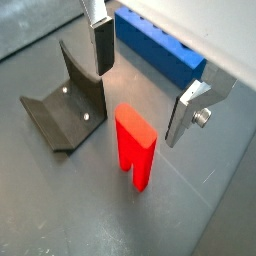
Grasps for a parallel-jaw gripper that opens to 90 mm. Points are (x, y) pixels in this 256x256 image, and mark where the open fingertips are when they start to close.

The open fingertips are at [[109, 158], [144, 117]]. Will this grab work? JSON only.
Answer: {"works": true}

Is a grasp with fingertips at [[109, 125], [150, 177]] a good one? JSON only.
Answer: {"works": true}

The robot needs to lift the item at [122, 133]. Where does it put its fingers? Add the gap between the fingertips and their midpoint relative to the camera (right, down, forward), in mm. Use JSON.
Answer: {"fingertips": [[110, 134], [159, 148]], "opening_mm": 62, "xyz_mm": [12, 12, 196]}

